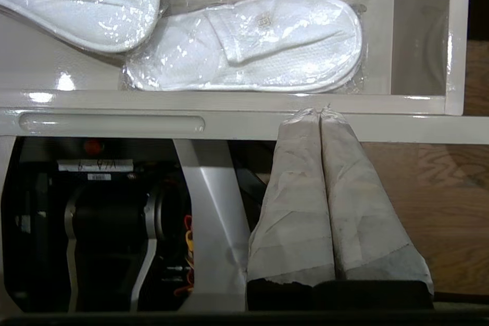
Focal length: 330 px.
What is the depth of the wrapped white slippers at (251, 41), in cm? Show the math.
Physical size ~ 23.7 cm
Endpoints: (147, 41), (362, 41)
Size in pixels = 362 - 147 = 215 px
Distance = focal length * physical size / size in pixels = 330 * 23.7 / 215 = 36.4 cm
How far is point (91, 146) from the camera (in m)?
0.556
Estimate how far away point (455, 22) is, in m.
0.253
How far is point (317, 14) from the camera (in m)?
0.361
